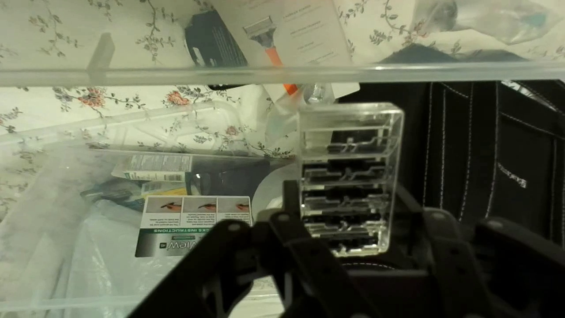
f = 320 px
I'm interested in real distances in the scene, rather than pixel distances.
The distance from the spot at <163, 185> to the spot at <115, 60> is 8 in.
Comparing the spot at <376, 277> with the spot at <163, 185>, the object at greater depth is the spot at <163, 185>.
In camera coordinates, the spot at <29, 269> has a depth of 19 in.
The spot at <29, 269> and the spot at <456, 166> are 24 in apart.
Looking through the camera, the spot at <115, 60> is about 16 in away.
The spot at <306, 243> is at a depth of 4 in.
